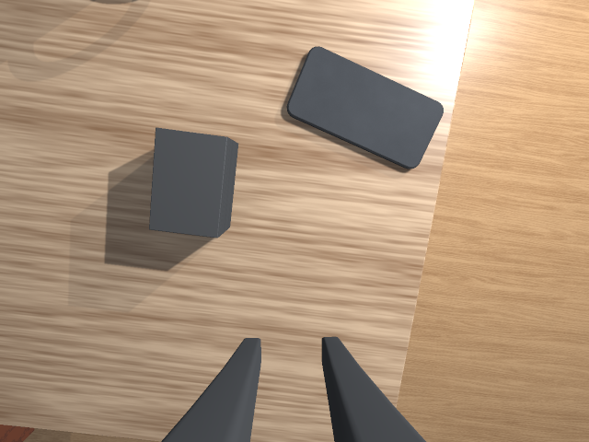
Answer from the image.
Prompt: Between the block at [192, 182] and the phone at [363, 108], how much farther out is the latter? No need to be exact. Answer in a sentence.
Response: Seen from the camera, the phone at [363, 108] lies further off than the block at [192, 182] by about 4 cm.

Prompt: Estimate the camera's range to the point at [40, 431]. No need to be exact. Answer in a sentence.
Response: The camera sees the point at [40, 431] at a depth of 113 cm.

Prompt: I want to know how far the phone at [363, 108] is from the block at [192, 182]. No need to be exact. Answer in a sentence.
Response: The 3D distance between the phone at [363, 108] and the block at [192, 182] comes to 17 cm.

Prompt: Relative to the camera, is the point at [62, 436] farther off than the point at [369, 93]? (yes/no)
Response: Yes

Prompt: Camera-to-point at [129, 343] range? No need to be exact. Answer in a sentence.
Response: The camera is separated from the point at [129, 343] by 35 cm.

Prompt: Compute the depth of the point at [31, 203] in camera coordinates. No need to be exact. Answer in a sentence.
Response: The distance from the camera to the point at [31, 203] is 33 cm.

